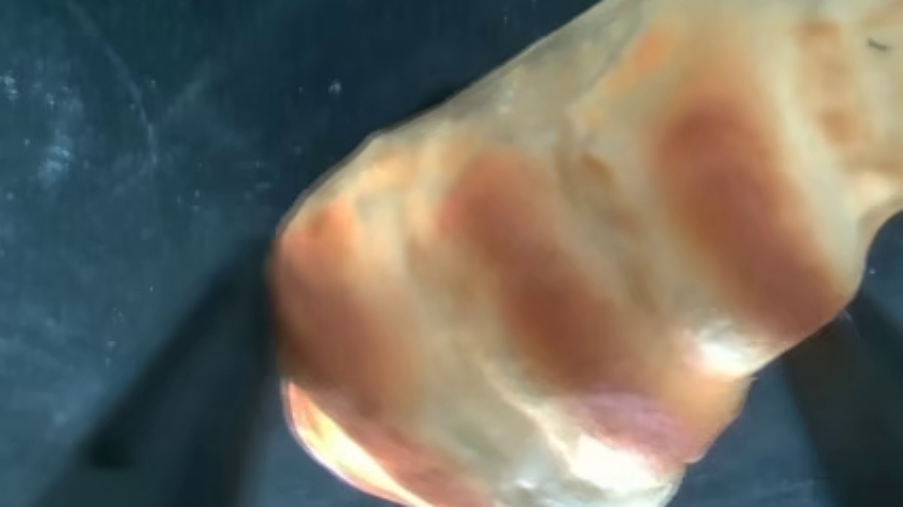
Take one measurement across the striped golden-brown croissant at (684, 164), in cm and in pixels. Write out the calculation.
Physical size ≈ 4.9 cm
Opposite edges: (548, 38), (839, 308)
Size in the image = √((839 − 548)² + (308 − 38)²) = 397 px
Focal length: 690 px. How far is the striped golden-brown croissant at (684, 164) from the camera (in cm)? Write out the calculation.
Depth = focal length × physical size / size in the image = 690 × 4.9 / 397 = 8.5 cm
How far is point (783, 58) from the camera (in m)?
0.071
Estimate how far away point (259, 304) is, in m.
0.105
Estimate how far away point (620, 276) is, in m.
0.083
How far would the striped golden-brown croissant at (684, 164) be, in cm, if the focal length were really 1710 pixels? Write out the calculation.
Depth = focal length × physical size / size in the image = 1710 × 4.9 / 397 = 21.1 cm
